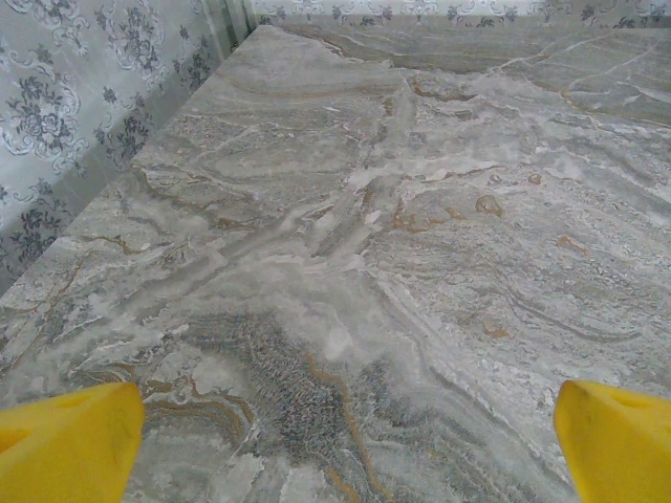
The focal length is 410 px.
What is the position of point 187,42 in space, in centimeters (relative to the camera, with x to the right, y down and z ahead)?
(-15.3, -20.9, 40.5)

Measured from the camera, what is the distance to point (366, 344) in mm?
172

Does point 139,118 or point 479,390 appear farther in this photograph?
point 139,118

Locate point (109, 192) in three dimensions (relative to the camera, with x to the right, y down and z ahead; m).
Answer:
(-0.148, -0.038, 0.261)

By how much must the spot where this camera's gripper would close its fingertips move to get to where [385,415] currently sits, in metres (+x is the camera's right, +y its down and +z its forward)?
(0.015, 0.026, 0.060)

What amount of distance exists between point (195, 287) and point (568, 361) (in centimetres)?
16.8

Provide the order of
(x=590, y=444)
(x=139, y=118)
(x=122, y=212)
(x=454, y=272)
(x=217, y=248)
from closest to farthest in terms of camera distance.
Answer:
(x=590, y=444) < (x=454, y=272) < (x=217, y=248) < (x=122, y=212) < (x=139, y=118)

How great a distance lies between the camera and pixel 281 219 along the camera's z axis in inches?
8.91

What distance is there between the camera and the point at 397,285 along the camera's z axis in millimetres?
190

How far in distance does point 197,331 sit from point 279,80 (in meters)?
0.229

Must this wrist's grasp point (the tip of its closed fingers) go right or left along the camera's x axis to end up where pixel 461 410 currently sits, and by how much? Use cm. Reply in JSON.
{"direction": "right", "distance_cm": 4.3}

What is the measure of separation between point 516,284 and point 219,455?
0.461 feet

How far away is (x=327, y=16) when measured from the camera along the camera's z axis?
423 mm

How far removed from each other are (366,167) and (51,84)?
0.749ft

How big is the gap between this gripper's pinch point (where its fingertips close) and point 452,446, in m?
0.071

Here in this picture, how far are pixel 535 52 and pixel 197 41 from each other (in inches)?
12.63

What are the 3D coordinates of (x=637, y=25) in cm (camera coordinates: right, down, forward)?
(25.3, -19.3, 34.6)

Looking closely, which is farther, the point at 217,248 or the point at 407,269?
the point at 217,248

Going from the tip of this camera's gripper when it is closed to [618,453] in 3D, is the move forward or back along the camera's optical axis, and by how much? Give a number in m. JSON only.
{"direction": "back", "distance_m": 0.020}

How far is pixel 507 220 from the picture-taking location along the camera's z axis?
20.7cm

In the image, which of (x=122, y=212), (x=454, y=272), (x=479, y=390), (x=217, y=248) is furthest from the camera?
(x=122, y=212)

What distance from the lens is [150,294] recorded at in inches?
7.97

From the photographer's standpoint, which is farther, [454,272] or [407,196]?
[407,196]

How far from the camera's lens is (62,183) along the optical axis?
0.986ft

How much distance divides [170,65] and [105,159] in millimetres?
120

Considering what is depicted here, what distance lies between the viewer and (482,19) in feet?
1.248

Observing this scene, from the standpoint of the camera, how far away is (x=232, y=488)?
142 millimetres
